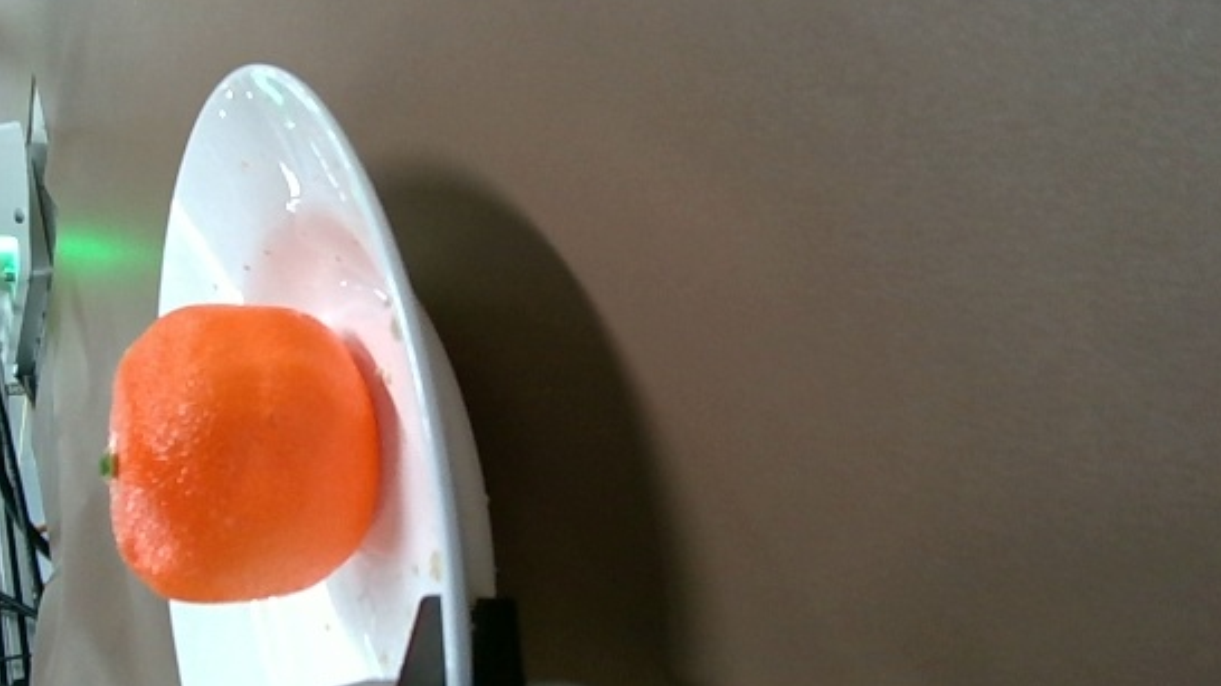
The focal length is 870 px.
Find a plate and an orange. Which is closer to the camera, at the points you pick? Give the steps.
Plate: pixel (276, 215), depth: about 22.4 cm
Orange: pixel (242, 456), depth: about 16.9 cm
Depths: 16.9 < 22.4
Closer: orange
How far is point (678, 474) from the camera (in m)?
0.142
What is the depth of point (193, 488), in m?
0.169
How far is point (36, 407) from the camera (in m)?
0.736
